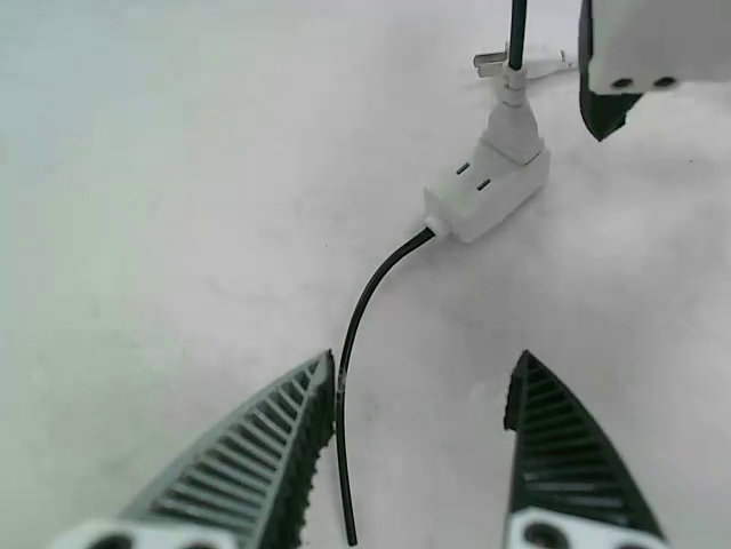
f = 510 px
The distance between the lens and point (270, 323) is 222 mm.
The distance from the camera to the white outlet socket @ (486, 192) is 205 mm.
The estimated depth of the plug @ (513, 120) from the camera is 189 mm.
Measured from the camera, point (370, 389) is 201 mm away.
